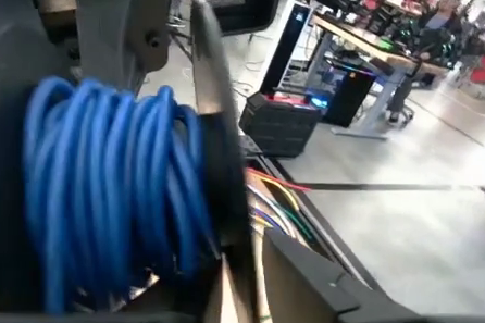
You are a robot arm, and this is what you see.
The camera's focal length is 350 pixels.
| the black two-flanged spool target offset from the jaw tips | 0.052 meters to the left, 0.054 meters up and 0.017 meters back |
